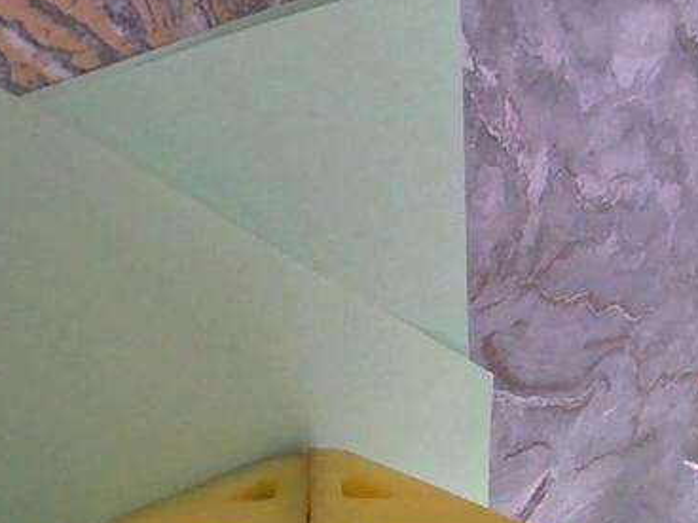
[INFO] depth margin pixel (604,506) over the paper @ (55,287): 13 centimetres
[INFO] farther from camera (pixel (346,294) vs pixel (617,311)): pixel (617,311)
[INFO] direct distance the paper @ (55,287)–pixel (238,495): 3 centimetres
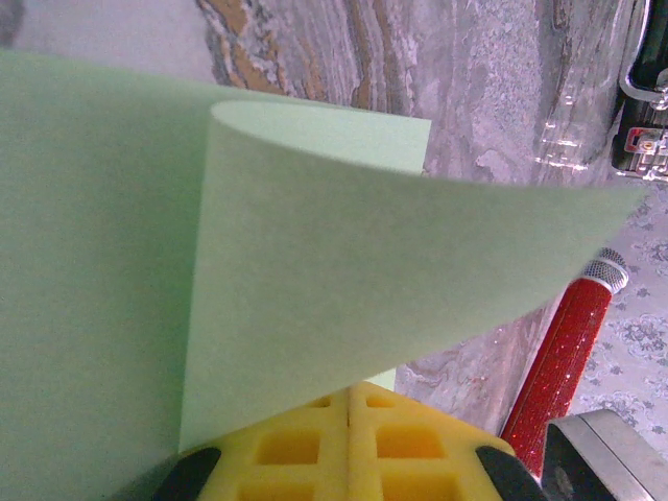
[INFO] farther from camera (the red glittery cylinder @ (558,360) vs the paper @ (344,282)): the red glittery cylinder
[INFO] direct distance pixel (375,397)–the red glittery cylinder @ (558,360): 35 centimetres
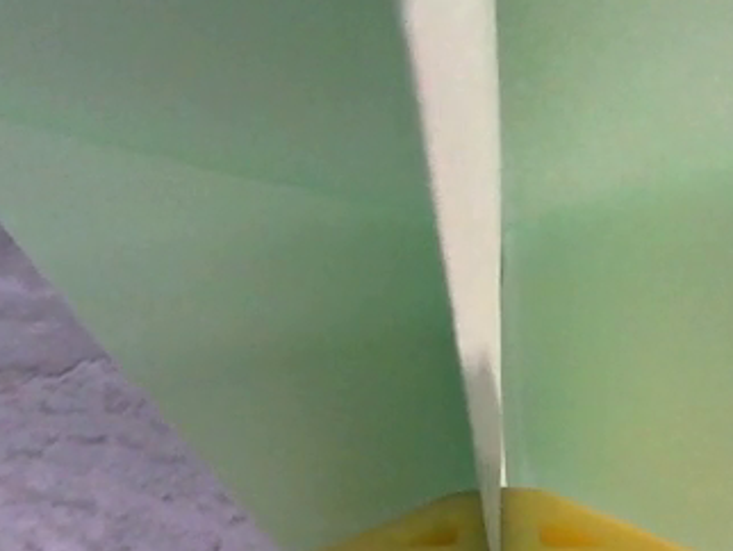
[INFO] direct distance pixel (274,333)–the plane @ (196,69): 3 centimetres
